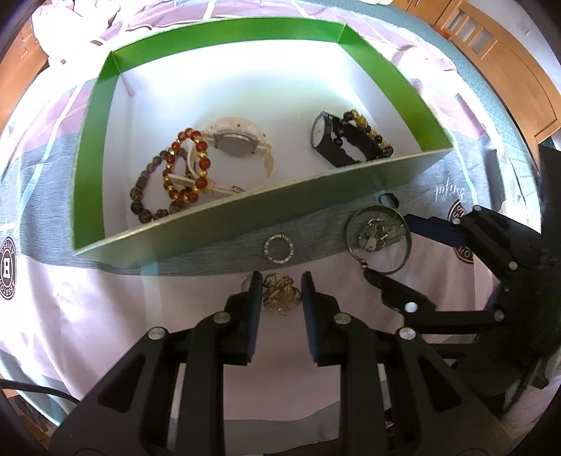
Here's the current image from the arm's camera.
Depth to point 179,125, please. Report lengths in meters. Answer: 0.174
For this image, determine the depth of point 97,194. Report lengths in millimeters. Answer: 102
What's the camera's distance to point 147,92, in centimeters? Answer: 17.9
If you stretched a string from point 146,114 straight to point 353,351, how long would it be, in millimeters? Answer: 253
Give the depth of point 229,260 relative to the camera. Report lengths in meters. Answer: 0.152
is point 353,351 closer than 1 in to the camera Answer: No
